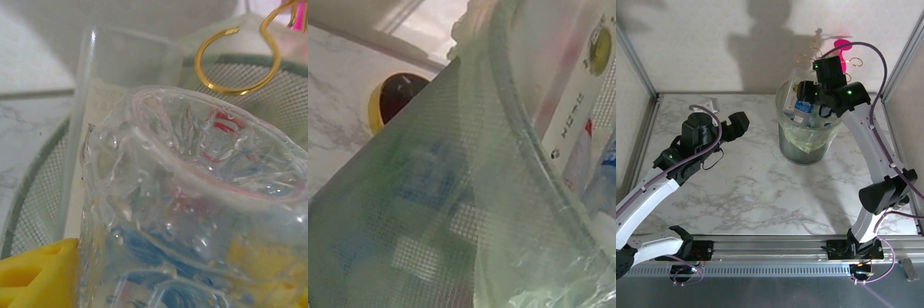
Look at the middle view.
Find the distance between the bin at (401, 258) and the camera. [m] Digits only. 0.34
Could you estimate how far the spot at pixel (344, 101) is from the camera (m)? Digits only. 0.58
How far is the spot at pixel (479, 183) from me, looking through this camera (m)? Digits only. 0.27
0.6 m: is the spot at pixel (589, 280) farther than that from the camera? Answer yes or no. no
